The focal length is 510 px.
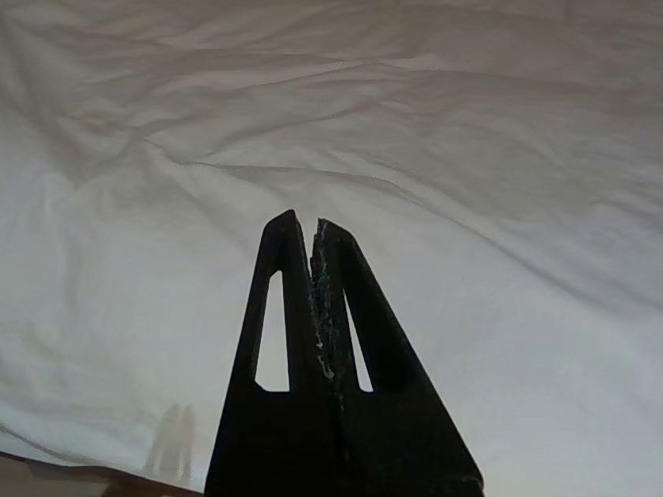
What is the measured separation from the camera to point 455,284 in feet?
1.40

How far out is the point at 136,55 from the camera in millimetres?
612

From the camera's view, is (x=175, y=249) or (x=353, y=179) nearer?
(x=175, y=249)

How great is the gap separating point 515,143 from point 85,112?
1.437ft

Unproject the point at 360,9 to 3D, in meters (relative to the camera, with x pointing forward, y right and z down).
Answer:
(0.838, 0.044, -0.385)

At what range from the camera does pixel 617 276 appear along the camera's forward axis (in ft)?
1.48

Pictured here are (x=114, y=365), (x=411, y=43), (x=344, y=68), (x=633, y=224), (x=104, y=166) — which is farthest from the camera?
(x=411, y=43)

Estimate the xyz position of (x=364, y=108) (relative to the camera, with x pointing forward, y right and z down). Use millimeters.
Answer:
(574, 34, -153)

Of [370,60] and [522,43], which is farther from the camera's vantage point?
[522,43]

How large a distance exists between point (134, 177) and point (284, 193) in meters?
0.13

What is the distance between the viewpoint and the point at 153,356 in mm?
388

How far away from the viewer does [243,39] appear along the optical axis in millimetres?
692

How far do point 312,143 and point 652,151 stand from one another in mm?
356

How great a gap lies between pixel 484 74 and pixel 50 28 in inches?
22.36

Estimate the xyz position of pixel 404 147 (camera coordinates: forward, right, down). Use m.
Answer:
(0.521, 0.070, -0.100)

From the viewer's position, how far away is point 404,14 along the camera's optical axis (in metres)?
0.84

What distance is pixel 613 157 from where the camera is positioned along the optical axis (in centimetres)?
54.8

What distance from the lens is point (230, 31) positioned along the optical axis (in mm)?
703

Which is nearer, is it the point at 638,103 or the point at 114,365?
the point at 114,365

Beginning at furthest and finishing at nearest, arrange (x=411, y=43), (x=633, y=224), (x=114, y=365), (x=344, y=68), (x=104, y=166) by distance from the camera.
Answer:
(x=411, y=43), (x=344, y=68), (x=633, y=224), (x=104, y=166), (x=114, y=365)

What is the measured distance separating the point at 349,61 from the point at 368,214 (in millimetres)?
321

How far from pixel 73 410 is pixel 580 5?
1026 mm

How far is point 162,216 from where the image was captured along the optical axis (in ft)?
1.34
